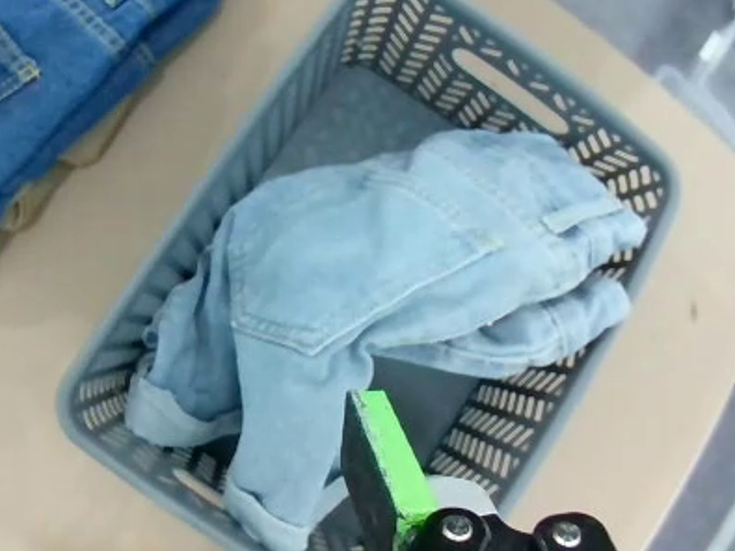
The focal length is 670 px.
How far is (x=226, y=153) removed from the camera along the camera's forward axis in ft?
1.036

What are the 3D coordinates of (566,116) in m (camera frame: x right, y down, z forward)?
(0.118, -0.091, 0.377)

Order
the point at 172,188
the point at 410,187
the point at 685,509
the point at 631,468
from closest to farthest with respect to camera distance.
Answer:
the point at 410,187, the point at 172,188, the point at 631,468, the point at 685,509

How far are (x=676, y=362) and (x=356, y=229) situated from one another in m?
0.306

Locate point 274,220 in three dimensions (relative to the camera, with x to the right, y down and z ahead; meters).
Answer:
(-0.050, -0.030, 0.365)

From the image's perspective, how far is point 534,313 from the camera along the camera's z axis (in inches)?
13.03

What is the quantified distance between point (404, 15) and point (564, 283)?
0.180 metres

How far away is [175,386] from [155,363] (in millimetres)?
17

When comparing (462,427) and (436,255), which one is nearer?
(436,255)

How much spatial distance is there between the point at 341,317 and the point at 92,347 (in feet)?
0.389

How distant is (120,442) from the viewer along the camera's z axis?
32.0 centimetres

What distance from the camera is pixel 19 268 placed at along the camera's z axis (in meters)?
0.410

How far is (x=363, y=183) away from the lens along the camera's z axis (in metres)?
0.388

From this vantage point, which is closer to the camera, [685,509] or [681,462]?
[681,462]

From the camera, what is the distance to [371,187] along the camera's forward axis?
0.370 m

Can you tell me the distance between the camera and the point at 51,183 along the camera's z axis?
16.05 inches

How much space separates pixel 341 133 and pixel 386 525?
1.205 ft

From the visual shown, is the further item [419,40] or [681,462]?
[681,462]

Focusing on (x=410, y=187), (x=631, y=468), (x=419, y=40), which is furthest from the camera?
(x=631, y=468)

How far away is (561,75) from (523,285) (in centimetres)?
12.3

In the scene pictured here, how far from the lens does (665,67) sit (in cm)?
138.9

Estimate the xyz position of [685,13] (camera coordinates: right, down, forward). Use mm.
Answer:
(851, -664, 1542)

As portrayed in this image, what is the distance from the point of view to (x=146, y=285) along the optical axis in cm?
31.7
